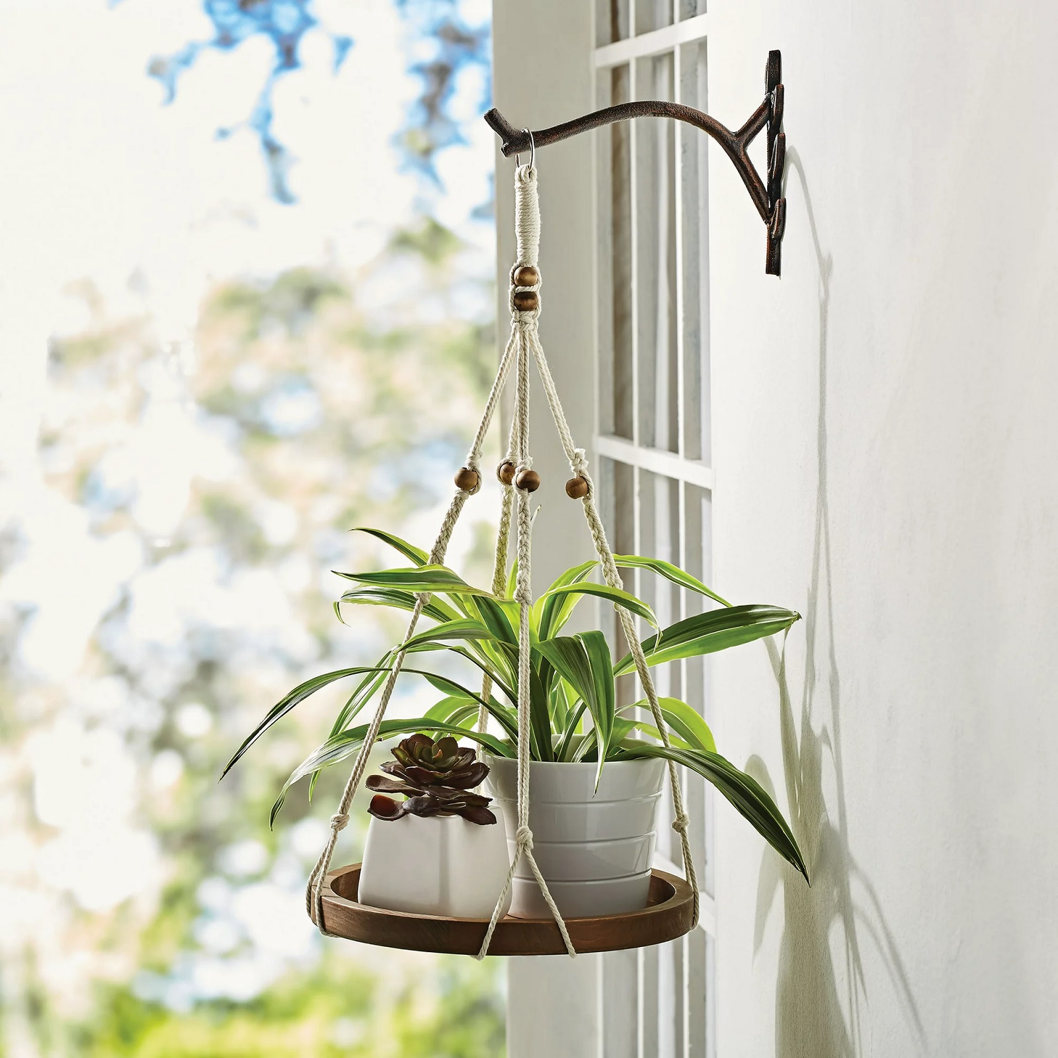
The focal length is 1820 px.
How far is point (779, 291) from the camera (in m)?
1.573
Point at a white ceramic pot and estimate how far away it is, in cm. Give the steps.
Location: (582, 834)
Edge pixels: (544, 762), (620, 910)
Span in pixels = √((620 - 544)² + (910 - 762)²) = 166 px
True span ≈ 13.7 cm
Depth = focal length × true span / span in pixels = 1820 × 13.7 / 166 = 150.2 cm
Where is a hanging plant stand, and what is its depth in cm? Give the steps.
Location: (521, 721)
Edge pixels: (533, 149), (546, 949)
Span in pixels = √((546 - 533)² + (949 - 149)²) = 800 px
True span ≈ 65.5 cm
Depth = focal length × true span / span in pixels = 1820 × 65.5 / 800 = 149.0 cm
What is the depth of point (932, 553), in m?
1.265
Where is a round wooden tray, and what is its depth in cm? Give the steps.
Location: (510, 930)
Edge pixels: (313, 920), (688, 924)
Span in pixels = √((688 - 313)² + (924 - 920)²) = 375 px
True span ≈ 29.6 cm
Depth = focal length × true span / span in pixels = 1820 × 29.6 / 375 = 143.7 cm
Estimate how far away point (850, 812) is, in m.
1.412
